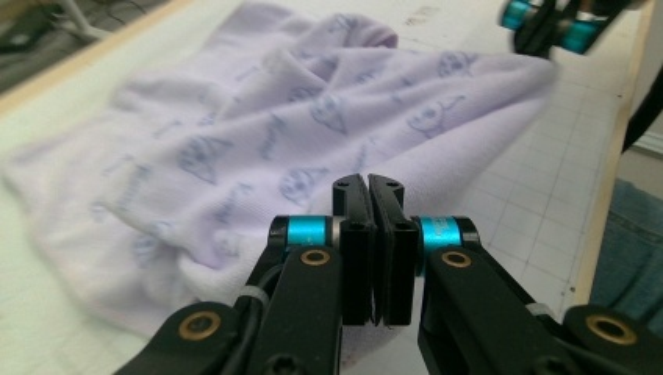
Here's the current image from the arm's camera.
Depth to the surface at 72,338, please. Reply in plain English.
The camera sees the surface at 72,338 at a depth of 20.3 cm.

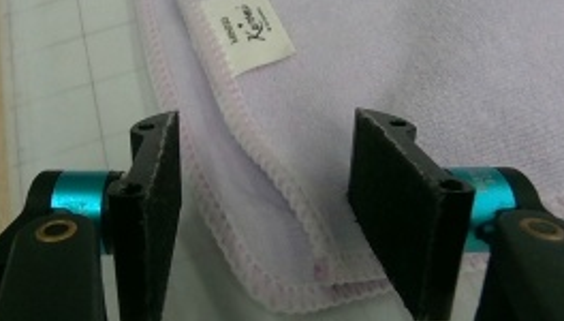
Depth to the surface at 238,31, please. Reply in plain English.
The camera sees the surface at 238,31 at a depth of 13.7 cm.

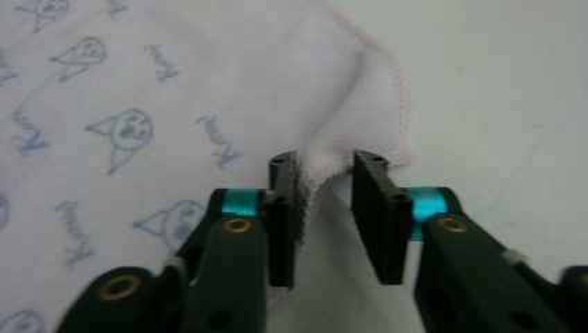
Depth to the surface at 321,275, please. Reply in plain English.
The camera sees the surface at 321,275 at a depth of 10.0 cm.

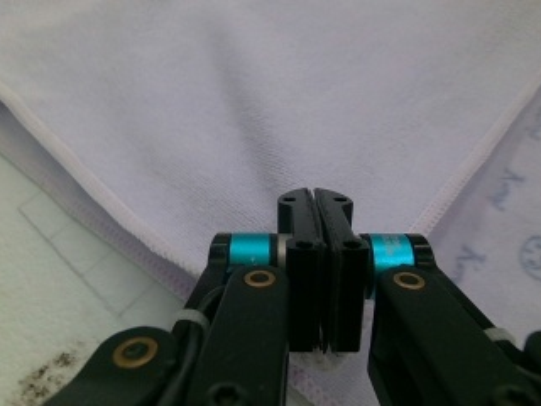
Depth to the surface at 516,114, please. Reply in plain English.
The camera sees the surface at 516,114 at a depth of 18.8 cm.

